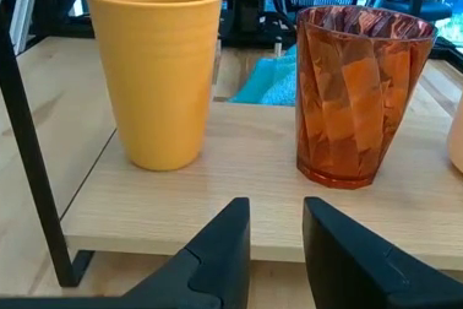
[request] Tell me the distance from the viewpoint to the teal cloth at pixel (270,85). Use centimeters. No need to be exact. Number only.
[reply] 49
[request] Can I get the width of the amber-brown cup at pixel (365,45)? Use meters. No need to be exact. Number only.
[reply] 0.07
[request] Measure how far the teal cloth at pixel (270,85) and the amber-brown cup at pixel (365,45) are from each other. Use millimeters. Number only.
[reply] 270
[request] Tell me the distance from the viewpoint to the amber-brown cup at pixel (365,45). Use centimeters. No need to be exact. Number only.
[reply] 22
